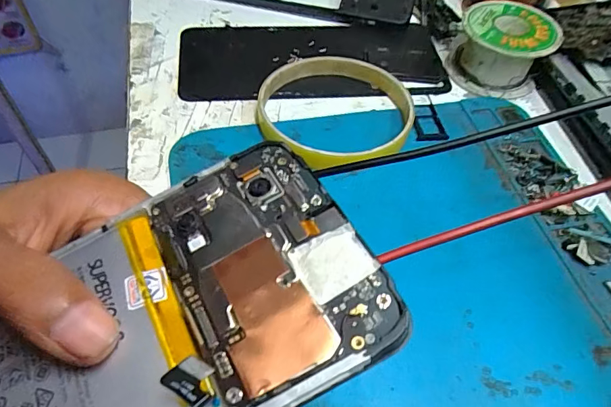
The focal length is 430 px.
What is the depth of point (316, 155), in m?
0.23
